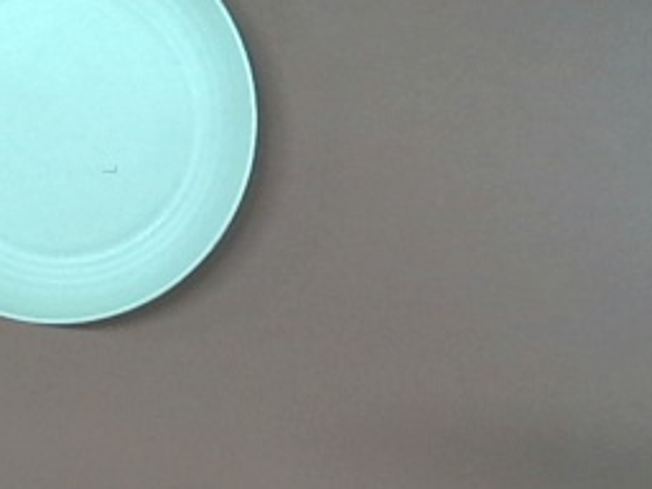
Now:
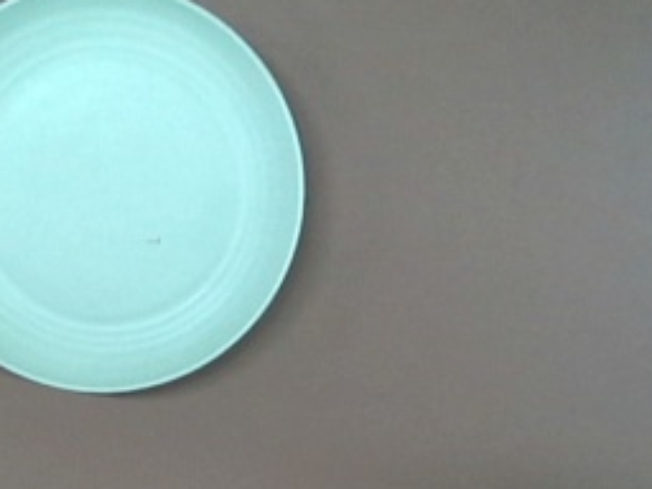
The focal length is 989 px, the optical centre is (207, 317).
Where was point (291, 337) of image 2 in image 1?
[251, 263]
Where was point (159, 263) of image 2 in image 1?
[115, 193]
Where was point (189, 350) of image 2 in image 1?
[149, 279]
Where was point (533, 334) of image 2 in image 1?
[494, 252]
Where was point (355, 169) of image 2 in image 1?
[309, 91]
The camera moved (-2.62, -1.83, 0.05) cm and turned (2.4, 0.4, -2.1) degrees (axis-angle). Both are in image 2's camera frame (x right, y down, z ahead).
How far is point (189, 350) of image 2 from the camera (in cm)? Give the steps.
In image 1: (149, 279)
Lens distortion: small
Corrected for the turn = (149, 279) rotated by (-2.4, -0.4, 2.1) degrees = (143, 318)
Disparity in x = 143 - 189 = -46 px
Pixels from centre = 143 - 207 = -64 px
Depth = (focal length * move right - pixels from centre * move ahead) / disparity = (989 * (-2.62) - (-64) * 0.05) / (-46) = (-2591.18 - (-3.2)) / (-46) = -2587.98 / (-46) = 56.3 cm
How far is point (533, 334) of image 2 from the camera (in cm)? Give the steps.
In image 1: (494, 252)
Lens distortion: small
Corrected for the turn = (494, 252) rotated by (-2.4, -0.4, 2.1) degrees = (487, 304)
Disparity in x = 487 - 533 = -46 px
Pixels from centre = 487 - 207 = 280 px
Depth = (focal length * move right - pixels from centre * move ahead) / disparity = (989 * (-2.62) - 280 * 0.05) / (-46) = (-2591.18 - 14) / (-46) = -2605.18 / (-46) = 56.6 cm
